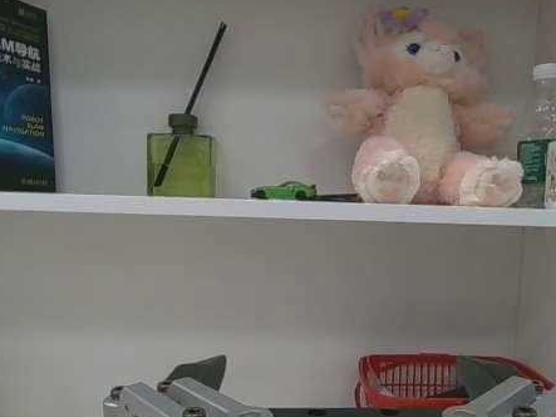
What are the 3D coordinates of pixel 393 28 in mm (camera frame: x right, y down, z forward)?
(155, -239, 668)

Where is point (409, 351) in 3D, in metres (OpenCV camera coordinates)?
(0.205, 0.222, 0.740)

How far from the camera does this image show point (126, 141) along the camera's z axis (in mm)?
754

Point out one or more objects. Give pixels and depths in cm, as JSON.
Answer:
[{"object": "pink plush bear", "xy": [423, 113], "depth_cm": 62.0}, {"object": "green diffuser bottle", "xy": [180, 160], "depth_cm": 71.5}]

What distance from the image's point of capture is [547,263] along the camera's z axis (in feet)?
2.12

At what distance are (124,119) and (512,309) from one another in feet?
2.15

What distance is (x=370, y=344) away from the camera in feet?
2.44

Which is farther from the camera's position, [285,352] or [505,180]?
[285,352]

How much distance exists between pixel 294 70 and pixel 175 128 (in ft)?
0.63

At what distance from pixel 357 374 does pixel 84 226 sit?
0.47m

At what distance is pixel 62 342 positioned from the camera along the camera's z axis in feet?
2.51

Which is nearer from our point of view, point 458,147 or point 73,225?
point 458,147

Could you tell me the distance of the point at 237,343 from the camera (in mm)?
751

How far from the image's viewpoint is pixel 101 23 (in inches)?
29.57

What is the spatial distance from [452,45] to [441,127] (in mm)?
111

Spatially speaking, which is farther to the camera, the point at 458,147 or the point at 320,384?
the point at 320,384

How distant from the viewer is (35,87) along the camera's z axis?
28.52 inches

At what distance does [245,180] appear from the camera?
750 millimetres
